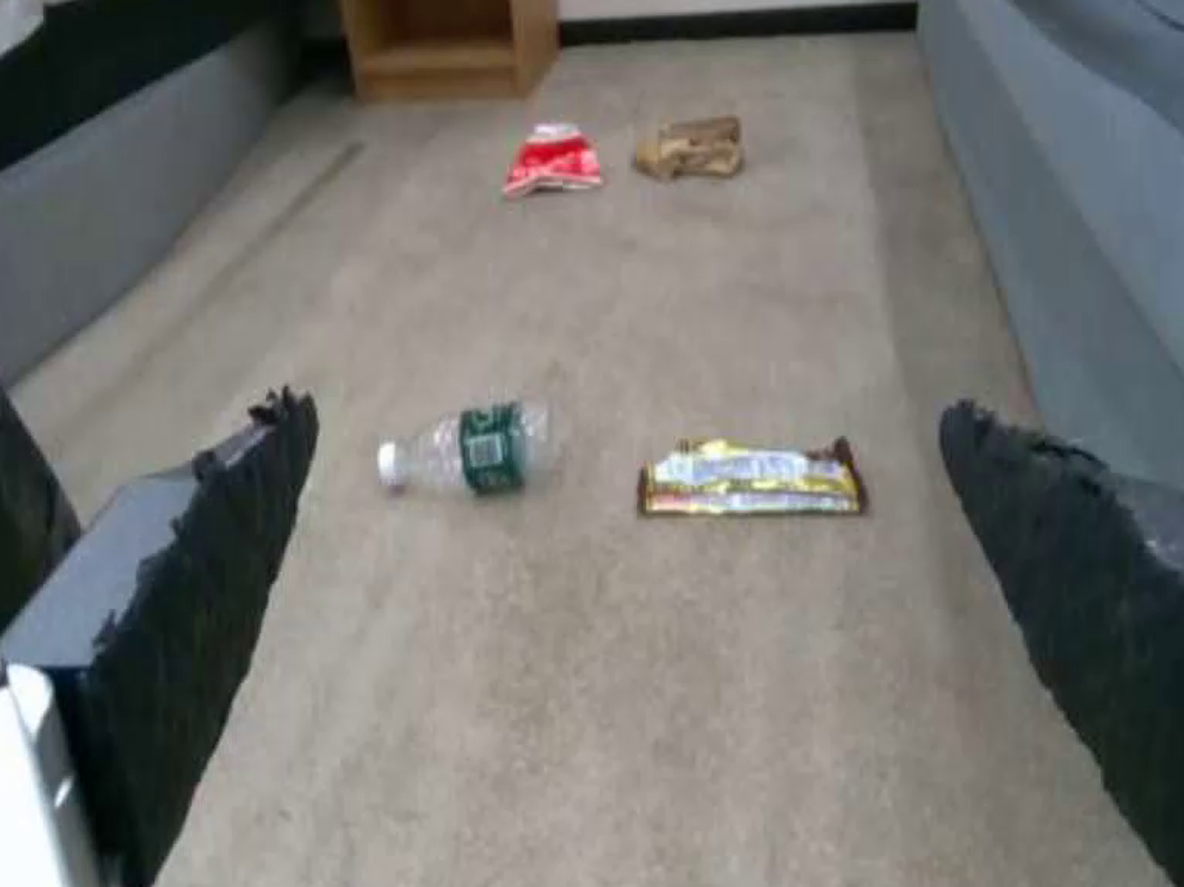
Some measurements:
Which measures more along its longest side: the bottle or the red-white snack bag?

The bottle.

